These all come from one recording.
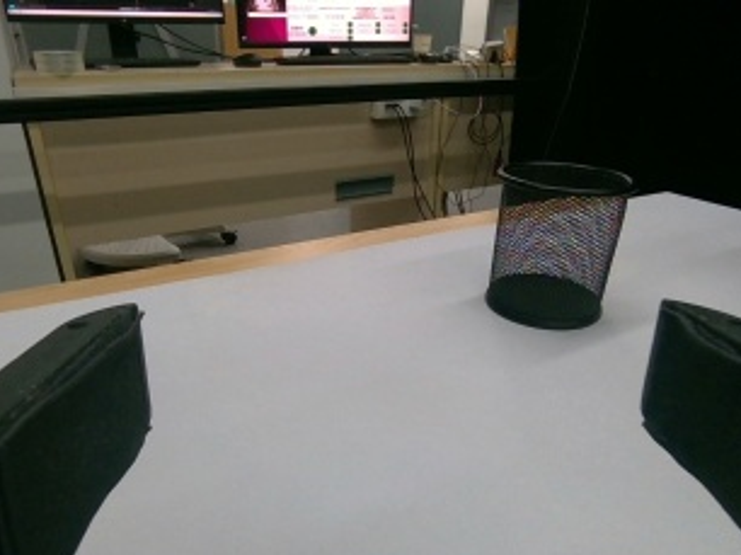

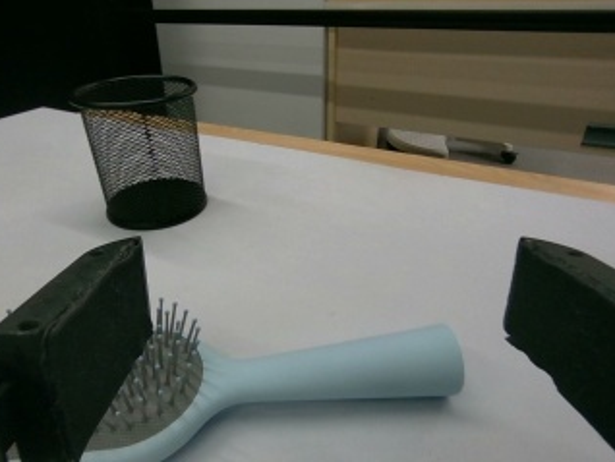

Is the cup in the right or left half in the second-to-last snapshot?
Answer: right
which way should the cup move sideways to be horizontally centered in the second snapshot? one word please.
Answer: right
